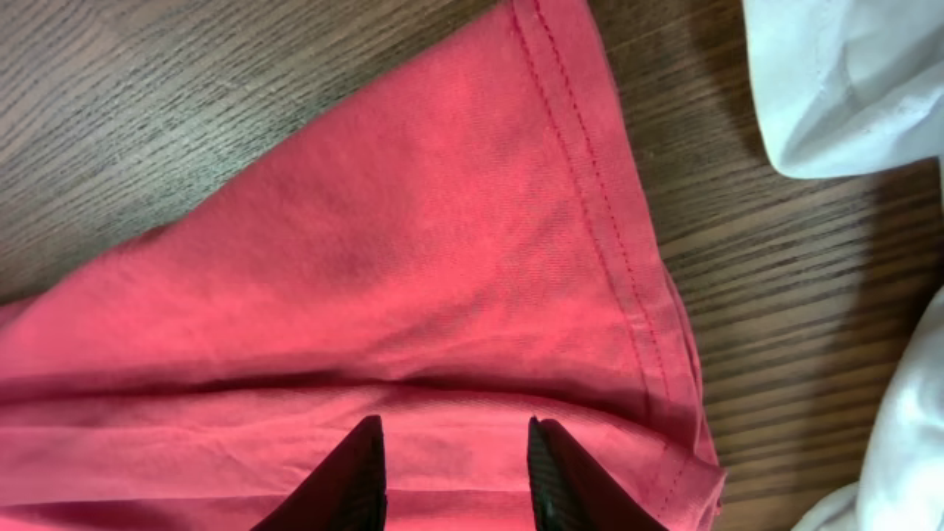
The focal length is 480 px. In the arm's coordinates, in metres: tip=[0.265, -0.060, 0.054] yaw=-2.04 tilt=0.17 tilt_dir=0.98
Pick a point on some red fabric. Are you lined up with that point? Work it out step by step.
Red fabric: at (410, 279)
Spot straight below the gripper: (500, 300)
Error right in the image ≈ -0.029 m
Error up in the image ≈ 0.006 m
Image right, in the arm's axes = (cos(yaw), sin(yaw)) = (cos(-2.04), sin(-2.04)) = (-0.452, -0.892)
Image up, in the arm's axes = (-sin(yaw), cos(yaw)) = (0.892, -0.452)
Move = error right · image right + error up · image up = -0.029 · (-0.452, -0.892) + 0.006 · (0.892, -0.452) = (0.018, 0.023) m
New position = tip + move = (0.265, -0.060) + (0.018, 0.023) = (0.283, -0.037) m
Distance to move = √(0.018² + 0.023²) = 0.029 m
Lined up (within 0.02 m)? 0.029 ≥ 0.02, so no
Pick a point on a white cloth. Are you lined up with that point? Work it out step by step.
White cloth: at (847, 53)
Spot straight below the gripper: (500, 300)
Error right in the image ≈ 0.078 m
Error up in the image ≈ 0.072 m
Image right, in the arm's axes = (cos(yaw), sin(yaw)) = (cos(-2.04), sin(-2.04)) = (-0.452, -0.892)
Image up, in the arm's axes = (-sin(yaw), cos(yaw)) = (0.892, -0.452)
Move = error right · image right + error up · image up = 0.078 · (-0.452, -0.892) + 0.072 · (0.892, -0.452) = (0.029, -0.102) m
New position = tip + move = (0.265, -0.060) + (0.029, -0.102) = (0.294, -0.162) m
Distance to move = √(0.029² + (-0.102)²) = 0.106 m
Lined up (within 0.02 m)? 0.106 ≥ 0.02, so no
